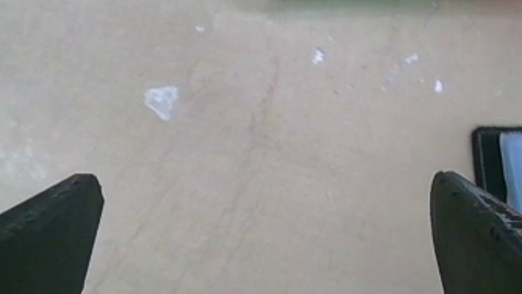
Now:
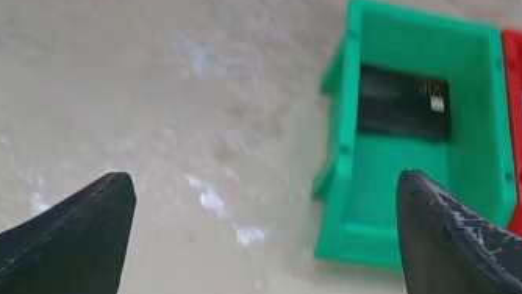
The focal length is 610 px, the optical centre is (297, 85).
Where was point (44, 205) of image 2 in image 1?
out of view
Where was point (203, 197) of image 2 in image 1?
out of view
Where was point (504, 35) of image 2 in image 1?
out of view
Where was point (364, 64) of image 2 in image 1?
out of view
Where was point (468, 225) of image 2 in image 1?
on the gripper
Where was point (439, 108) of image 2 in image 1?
out of view
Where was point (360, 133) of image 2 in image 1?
out of view
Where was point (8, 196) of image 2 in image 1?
out of view
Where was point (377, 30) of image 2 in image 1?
out of view
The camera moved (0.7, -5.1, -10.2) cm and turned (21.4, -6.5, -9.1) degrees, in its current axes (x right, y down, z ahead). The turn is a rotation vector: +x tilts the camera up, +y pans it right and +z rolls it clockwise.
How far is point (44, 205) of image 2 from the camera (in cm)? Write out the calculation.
In image 1: out of view, so can't triangulate
Estimated depth: about 40.4 cm
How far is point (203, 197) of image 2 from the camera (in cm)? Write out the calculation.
In image 1: out of view, so can't triangulate
Estimated depth: about 43.0 cm
